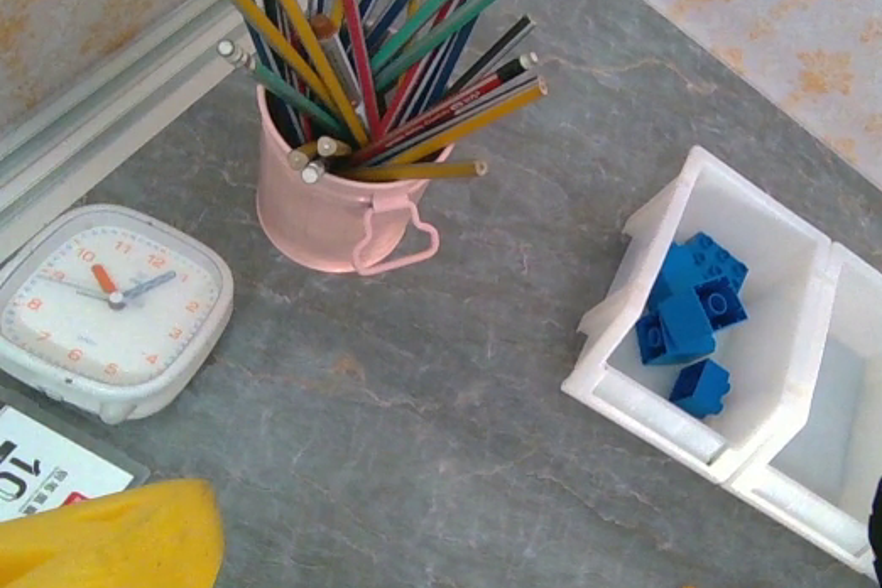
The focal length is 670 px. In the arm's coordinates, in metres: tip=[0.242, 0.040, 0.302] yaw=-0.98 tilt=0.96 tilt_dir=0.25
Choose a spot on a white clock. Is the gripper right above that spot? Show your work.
White clock: pixel (108, 303)
Going straight down, the gripper lands at: (303, 549)
Gap right in the image ~ -0.108 m
Gap up in the image ~ 0.106 m
Image right, in the arm's axes = (cos(yaw), sin(yaw)) = (cos(-0.98), sin(-0.98)) = (0.557, -0.830)
Image up, in the arm's axes = (-sin(yaw), cos(yaw)) = (0.830, 0.557)
Move = gap right * image right + gap up * image up = -0.108 * (0.557, -0.830) + 0.106 * (0.830, 0.557) = (0.028, 0.149) m
New position = tip + move = (0.242, 0.040) + (0.028, 0.149) = (0.270, 0.189) m
Distance to move = sqrt(0.028**2 + 0.149**2) = 0.152 m
Lined up (within 0.02 m)? 0.152 >= 0.02, so no
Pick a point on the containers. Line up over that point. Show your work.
Containers: pixel (813, 365)
Going straight down, the gripper lands at: (303, 549)
Gap right in the image ~ 0.281 m
Gap up in the image ~ 0.105 m
Image right, in the arm's axes = (cos(yaw), sin(yaw)) = (cos(-0.98), sin(-0.98)) = (0.557, -0.830)
Image up, in the arm's axes = (-sin(yaw), cos(yaw)) = (0.830, 0.557)
Move = gap right * image right + gap up * image up = 0.281 * (0.557, -0.830) + 0.105 * (0.830, 0.557) = (0.244, -0.175) m
New position = tip + move = (0.242, 0.040) + (0.244, -0.175) = (0.486, -0.135) m
Distance to move = sqrt(0.244**2 + (-0.175)**2) = 0.300 m
Lined up to begin with (within 0.02 m)? 0.300 >= 0.02, so no
